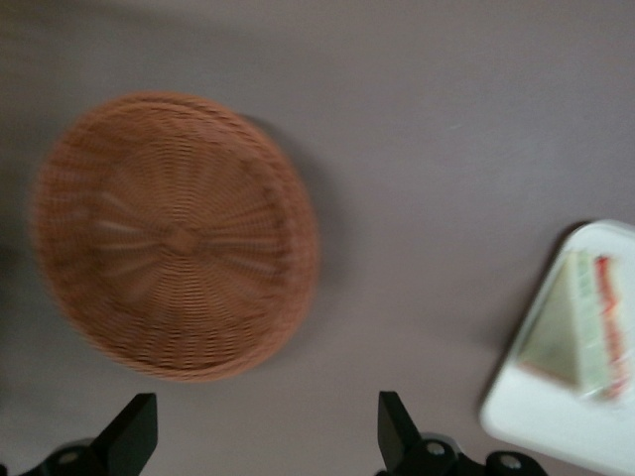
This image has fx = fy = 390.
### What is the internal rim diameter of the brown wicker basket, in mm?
roughly 274 millimeters

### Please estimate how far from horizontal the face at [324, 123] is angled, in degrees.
roughly 0°

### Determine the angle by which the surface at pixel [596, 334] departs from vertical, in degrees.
roughly 61°

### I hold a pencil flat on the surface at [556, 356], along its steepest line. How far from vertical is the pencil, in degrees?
roughly 41°

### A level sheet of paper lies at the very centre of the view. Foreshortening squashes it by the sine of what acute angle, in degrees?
roughly 77°

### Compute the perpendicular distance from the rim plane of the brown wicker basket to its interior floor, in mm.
roughly 47 millimeters

